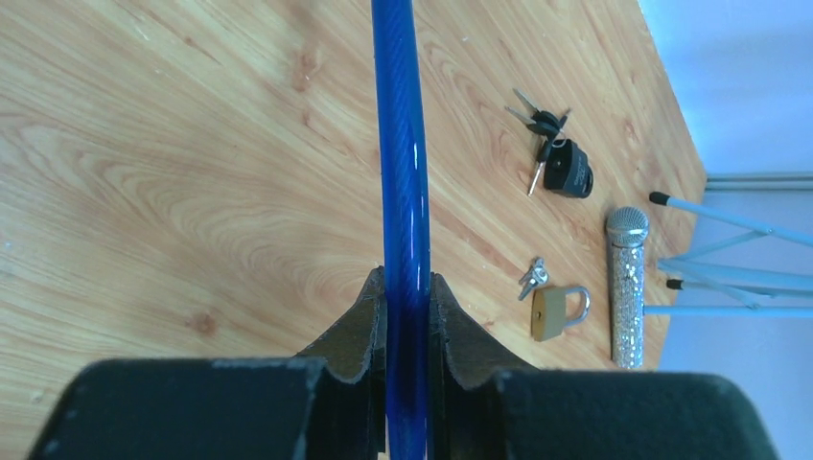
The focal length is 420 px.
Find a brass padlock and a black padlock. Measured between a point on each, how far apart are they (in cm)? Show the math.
Brass padlock: at (548, 310), depth ≈ 45.3 cm
Black padlock: at (569, 172), depth ≈ 43.5 cm
Difference across the image ≈ 14.9 cm
Depth difference = 45.3 - 43.5 = 1.8 cm
Total distance = sqrt(difference across the image^2 + depth difference^2) = sqrt(14.9^2 + 1.8^2) = 15.0 cm
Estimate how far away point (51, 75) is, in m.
0.189
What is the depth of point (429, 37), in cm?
33.3
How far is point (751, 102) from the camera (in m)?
0.673
